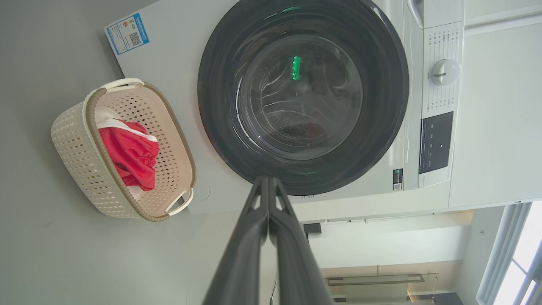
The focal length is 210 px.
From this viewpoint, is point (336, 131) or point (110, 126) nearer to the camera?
point (110, 126)

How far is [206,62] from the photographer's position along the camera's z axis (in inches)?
17.15

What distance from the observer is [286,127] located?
53.2cm

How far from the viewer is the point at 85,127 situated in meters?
0.29

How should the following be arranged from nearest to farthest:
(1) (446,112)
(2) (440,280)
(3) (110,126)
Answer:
(3) (110,126)
(1) (446,112)
(2) (440,280)

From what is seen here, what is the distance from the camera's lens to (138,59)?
0.47m

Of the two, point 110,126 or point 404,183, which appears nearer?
point 110,126

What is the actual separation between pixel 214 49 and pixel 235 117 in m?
0.15

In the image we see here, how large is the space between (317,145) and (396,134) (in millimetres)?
179

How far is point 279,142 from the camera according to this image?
0.54 m

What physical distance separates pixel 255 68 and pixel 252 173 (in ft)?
0.83

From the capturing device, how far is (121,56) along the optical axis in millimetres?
474

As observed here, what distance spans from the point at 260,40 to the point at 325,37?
5.31 inches

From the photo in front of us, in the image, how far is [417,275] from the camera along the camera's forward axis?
2.73 m

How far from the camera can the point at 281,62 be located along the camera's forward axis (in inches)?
18.52

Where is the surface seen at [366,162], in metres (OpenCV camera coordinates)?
(0.224, 0.002, 0.490)

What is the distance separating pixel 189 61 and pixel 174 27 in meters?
0.08

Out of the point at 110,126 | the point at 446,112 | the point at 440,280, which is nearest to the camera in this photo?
the point at 110,126

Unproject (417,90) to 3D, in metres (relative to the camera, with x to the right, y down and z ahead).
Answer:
(0.335, -0.165, 0.467)

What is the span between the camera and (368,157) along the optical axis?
48.4 centimetres

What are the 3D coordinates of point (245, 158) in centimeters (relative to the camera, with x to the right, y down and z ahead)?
(-6.9, -0.9, 51.8)

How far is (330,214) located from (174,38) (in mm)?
1133
